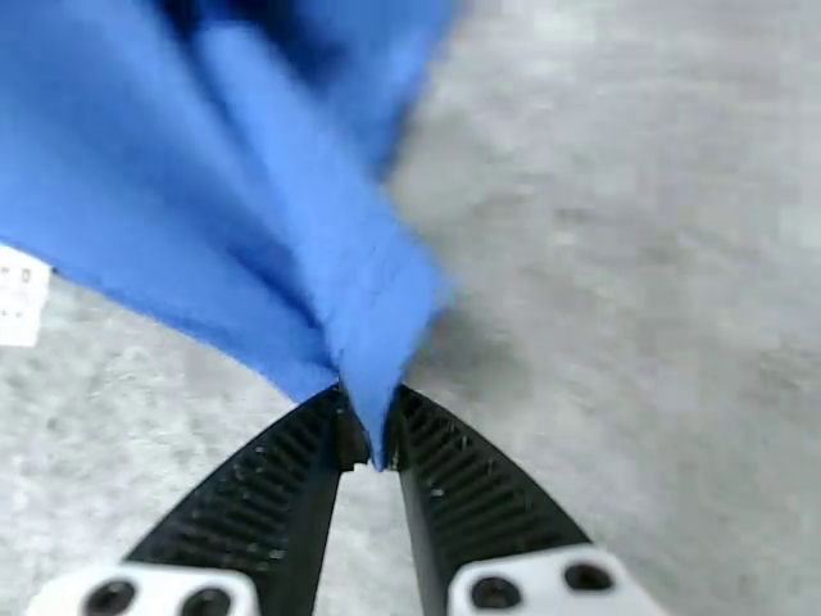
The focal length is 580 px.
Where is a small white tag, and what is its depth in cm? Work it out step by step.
Position in the image: (23, 275)
Edge pixels: (25, 254), (25, 345)
Apparent span = 345 - 254 = 91 px
Real span ≈ 2.5 cm
Distance = focal length · real span / apparent span = 580 · 2.5 / 91 = 15.9 cm
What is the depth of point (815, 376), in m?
0.160
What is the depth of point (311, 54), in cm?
15.8
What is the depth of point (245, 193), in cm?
15.6
